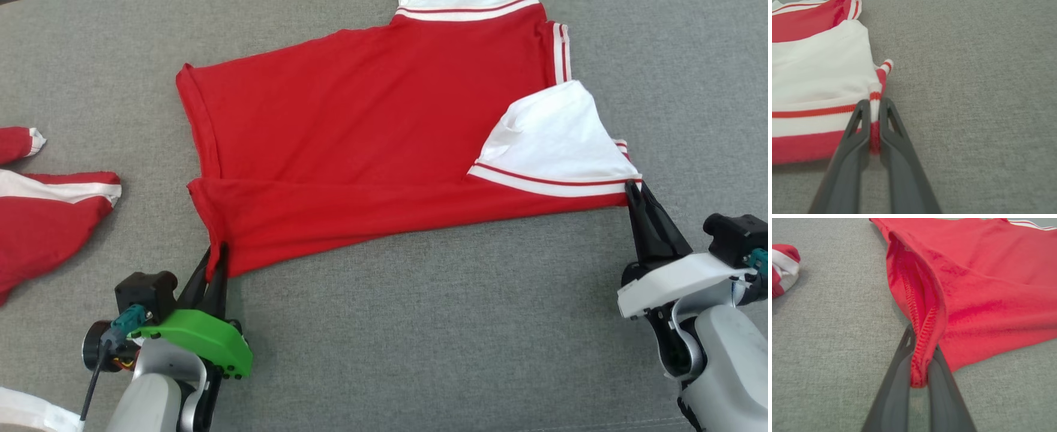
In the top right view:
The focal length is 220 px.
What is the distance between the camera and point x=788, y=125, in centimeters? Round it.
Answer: Approximately 12 cm.
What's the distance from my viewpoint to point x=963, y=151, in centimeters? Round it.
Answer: Approximately 13 cm.
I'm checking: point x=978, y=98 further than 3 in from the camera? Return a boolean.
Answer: True
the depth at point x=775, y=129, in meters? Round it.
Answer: Approximately 0.12 m.
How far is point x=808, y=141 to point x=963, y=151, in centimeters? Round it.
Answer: Approximately 8 cm.
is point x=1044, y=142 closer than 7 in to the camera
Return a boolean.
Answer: True
